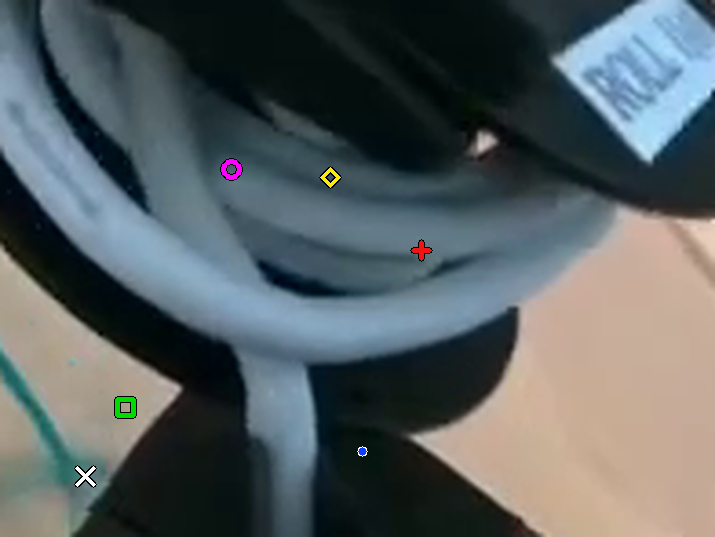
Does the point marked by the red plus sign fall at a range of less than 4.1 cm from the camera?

No.

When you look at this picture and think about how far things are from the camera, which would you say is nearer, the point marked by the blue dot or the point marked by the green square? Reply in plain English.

Going with the point marked by the blue dot.

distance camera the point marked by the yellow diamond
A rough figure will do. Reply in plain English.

The camera is 9 cm from the point marked by the yellow diamond.

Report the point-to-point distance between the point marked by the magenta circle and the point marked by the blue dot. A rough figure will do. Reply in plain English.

Roughly 2 cm in a straight line.

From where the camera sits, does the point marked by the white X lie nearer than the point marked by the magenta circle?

No.

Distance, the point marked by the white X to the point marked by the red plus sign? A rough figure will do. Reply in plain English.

Approximately 12 cm.

